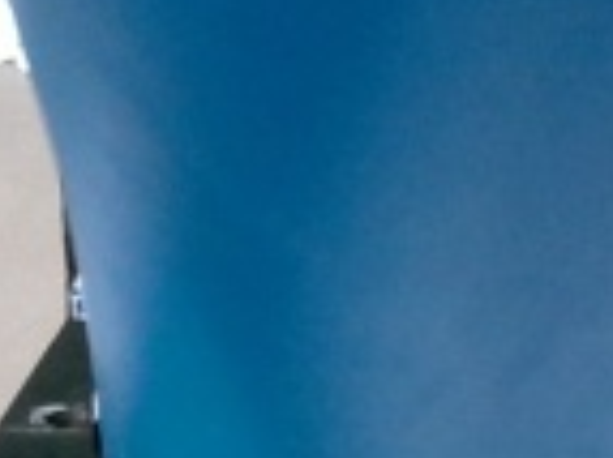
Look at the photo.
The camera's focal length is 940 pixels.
[request] Is the point at <477, 306> in front of the spot at pixel <40, 246>, as seen from the camera? Format: JSON
[reply] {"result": true}
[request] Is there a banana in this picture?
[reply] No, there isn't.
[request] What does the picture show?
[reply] It shows a blurry close-up of a smooth blue surface, with a narrow strip of beige and dark background on the left.
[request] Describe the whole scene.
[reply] A smooth, blurry blue surface fills nearly all of the view, with darker and lighter patches across it. Along the left edge there is a strip with a pale beige area above a dark area, plus a few small bright or shiny spots. Too little is visible to say for sure what the blue thing is.
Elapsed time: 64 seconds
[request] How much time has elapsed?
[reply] 64 seconds
